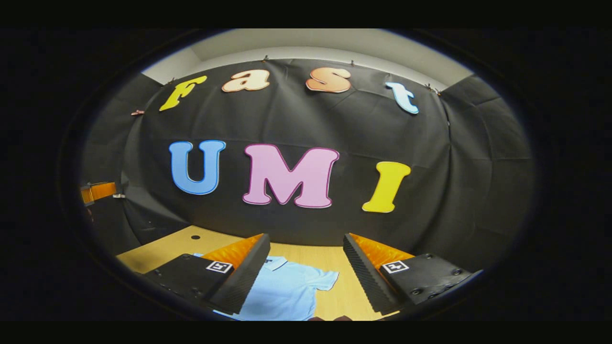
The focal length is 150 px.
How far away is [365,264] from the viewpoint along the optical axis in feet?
0.26

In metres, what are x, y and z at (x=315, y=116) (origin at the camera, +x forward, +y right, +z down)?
(0.505, 0.037, -0.293)

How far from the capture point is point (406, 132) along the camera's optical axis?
20.23 inches

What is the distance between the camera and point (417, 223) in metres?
0.68

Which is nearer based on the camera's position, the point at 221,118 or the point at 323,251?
the point at 221,118

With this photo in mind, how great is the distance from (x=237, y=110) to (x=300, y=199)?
1.684 feet

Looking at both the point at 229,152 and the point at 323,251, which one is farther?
the point at 323,251

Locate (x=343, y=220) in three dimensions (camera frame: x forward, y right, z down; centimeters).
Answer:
(63.7, 17.0, 19.2)

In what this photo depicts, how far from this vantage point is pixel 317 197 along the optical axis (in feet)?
1.97

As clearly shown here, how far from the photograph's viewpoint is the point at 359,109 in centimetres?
49.2

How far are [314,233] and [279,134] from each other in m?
0.52

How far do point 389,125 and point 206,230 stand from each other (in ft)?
3.91

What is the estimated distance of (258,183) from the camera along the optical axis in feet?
1.87

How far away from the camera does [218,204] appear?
1.951 feet

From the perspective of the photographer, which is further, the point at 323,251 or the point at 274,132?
the point at 323,251

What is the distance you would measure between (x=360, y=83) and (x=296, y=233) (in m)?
0.86

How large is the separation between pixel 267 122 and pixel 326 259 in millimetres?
760

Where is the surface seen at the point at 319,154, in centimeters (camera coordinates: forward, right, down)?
(54.5, 5.1, -12.5)

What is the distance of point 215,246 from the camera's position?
1.877 ft

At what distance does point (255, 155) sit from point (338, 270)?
2.215 feet

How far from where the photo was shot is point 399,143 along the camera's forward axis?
0.53 metres
